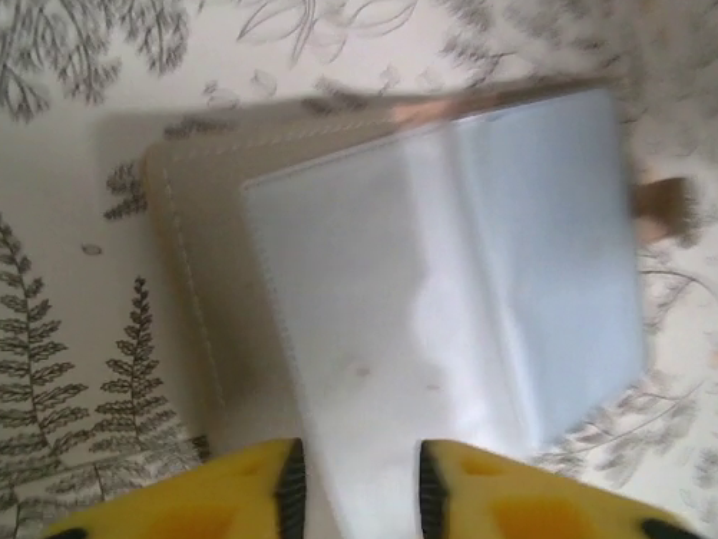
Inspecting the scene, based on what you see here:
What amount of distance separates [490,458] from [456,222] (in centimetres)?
7.1

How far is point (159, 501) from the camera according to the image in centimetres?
7.0

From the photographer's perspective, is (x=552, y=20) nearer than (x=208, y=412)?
No

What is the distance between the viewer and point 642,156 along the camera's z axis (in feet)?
0.661

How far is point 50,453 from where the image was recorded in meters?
0.098

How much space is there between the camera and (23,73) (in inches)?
3.69

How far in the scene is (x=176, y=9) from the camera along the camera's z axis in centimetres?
10.8

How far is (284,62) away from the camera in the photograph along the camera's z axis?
0.398ft

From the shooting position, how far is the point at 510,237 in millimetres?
152

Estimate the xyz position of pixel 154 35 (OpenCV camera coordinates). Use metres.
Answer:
(-0.040, -0.045, 0.106)

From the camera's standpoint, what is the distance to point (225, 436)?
0.364 ft

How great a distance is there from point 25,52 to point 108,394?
0.062 m

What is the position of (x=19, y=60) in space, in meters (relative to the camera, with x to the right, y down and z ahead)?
(-0.058, -0.036, 0.093)

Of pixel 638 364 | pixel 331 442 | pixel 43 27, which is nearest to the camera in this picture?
pixel 43 27

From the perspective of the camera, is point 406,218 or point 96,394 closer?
point 96,394

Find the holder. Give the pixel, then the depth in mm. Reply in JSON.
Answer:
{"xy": [453, 281], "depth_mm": 139}

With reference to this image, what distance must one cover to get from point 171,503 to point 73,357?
0.043 metres

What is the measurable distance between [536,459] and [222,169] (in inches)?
5.01
